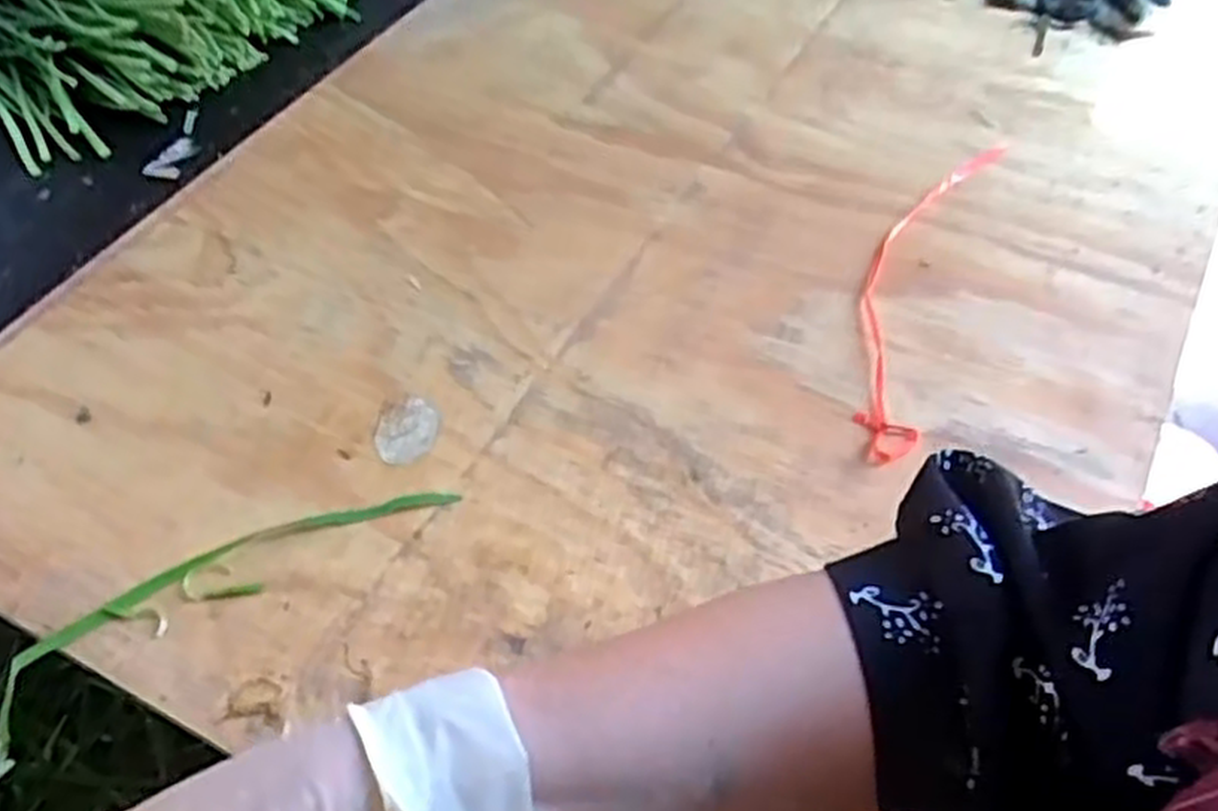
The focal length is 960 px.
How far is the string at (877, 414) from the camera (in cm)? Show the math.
Opposite edges: (977, 152), (884, 464)
Real size ≈ 19.4 cm
Size in the image = √((977 − 884)² + (464 − 152)²) = 326 px
Distance = focal length × real size ÷ size in the image = 960 × 19.4 ÷ 326 = 57.1 cm
